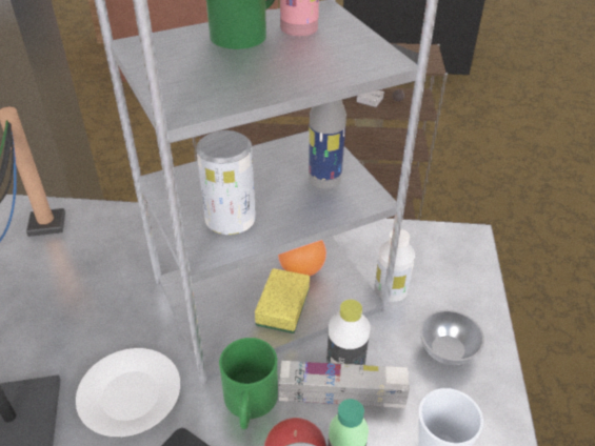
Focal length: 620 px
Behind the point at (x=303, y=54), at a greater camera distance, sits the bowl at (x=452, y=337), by 21.9 centimeters.
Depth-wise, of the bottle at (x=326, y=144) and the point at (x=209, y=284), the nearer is the bottle at (x=326, y=144).
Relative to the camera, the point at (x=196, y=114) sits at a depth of 63.5 centimeters.
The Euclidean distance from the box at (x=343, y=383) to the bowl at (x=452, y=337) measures 21.1 centimeters.
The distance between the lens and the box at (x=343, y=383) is 84.3 centimeters.
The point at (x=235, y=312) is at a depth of 97.3 centimeters.
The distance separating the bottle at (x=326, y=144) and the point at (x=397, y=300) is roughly 32.0 centimeters.
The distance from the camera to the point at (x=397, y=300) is 101.0 centimeters.
